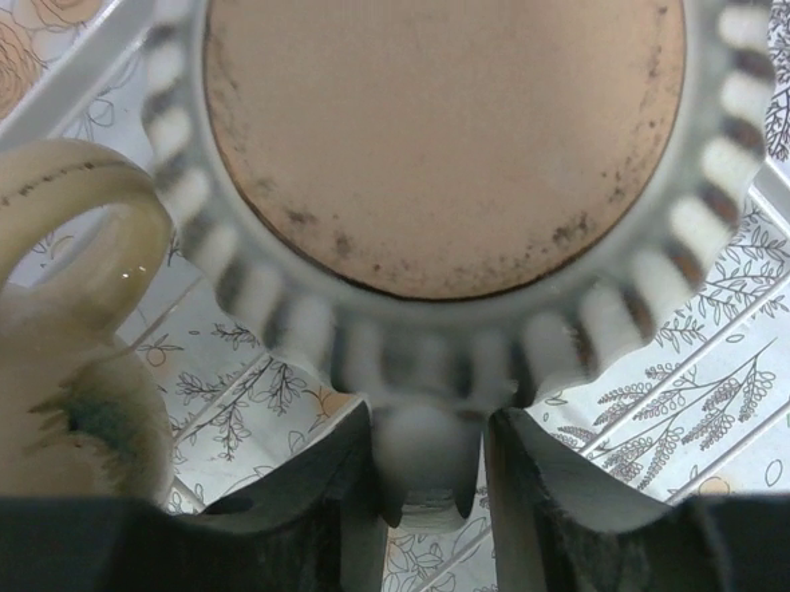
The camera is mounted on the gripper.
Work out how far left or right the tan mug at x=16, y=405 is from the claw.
0.074 m left
